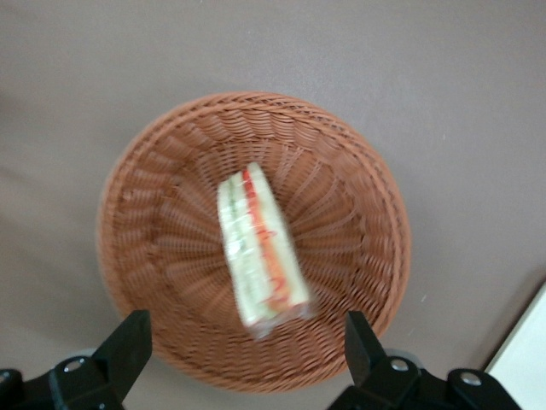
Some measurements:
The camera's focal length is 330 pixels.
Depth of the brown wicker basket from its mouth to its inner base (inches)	1.8
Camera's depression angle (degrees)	77
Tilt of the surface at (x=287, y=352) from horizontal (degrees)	59
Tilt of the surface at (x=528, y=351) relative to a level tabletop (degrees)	6
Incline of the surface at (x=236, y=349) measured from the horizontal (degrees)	61
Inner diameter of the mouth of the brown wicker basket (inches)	10.8
